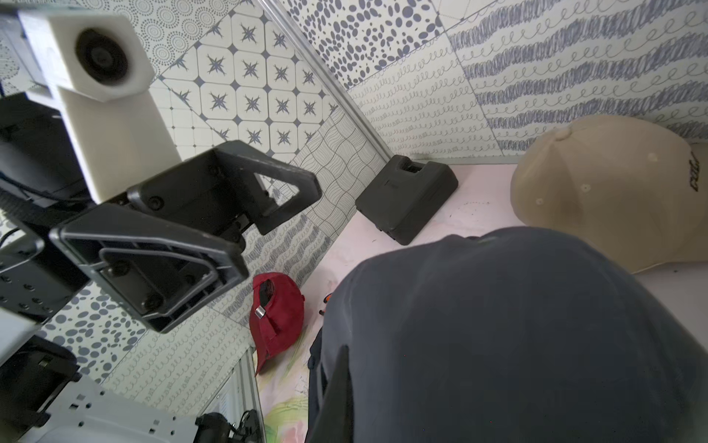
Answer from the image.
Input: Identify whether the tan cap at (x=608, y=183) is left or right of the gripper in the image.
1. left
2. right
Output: 2.
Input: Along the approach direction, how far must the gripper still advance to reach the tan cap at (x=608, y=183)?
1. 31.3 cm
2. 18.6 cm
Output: 2.
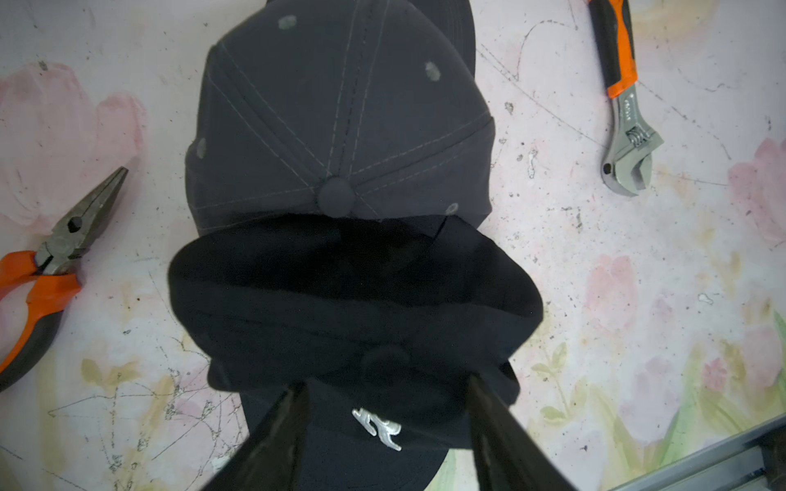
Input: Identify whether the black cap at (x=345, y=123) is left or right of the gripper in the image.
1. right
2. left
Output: 2.
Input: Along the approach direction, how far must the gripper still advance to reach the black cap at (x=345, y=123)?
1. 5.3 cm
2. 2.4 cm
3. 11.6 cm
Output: 1.
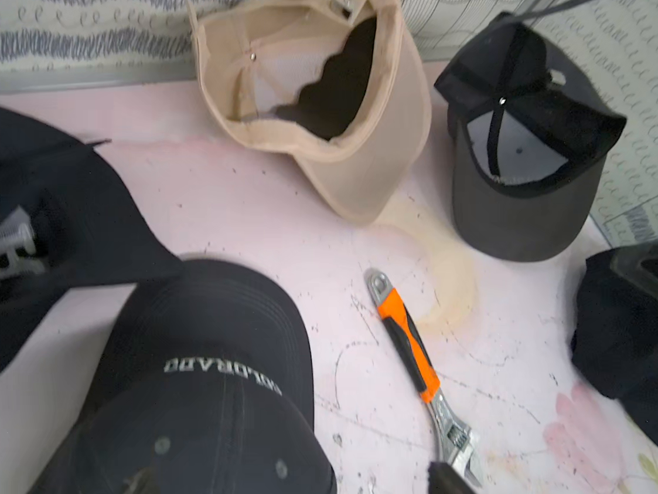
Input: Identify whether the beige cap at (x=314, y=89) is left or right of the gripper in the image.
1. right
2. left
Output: 1.
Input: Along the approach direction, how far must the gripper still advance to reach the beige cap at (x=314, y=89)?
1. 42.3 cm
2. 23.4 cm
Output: 1.
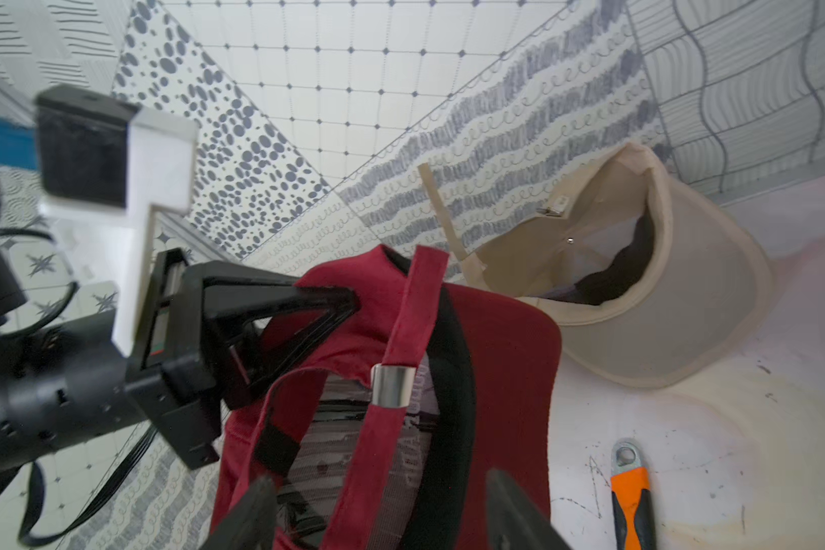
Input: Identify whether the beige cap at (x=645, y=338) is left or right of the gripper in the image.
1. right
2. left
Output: 1.
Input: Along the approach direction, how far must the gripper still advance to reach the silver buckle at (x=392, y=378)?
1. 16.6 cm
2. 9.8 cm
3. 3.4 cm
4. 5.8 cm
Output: 4.
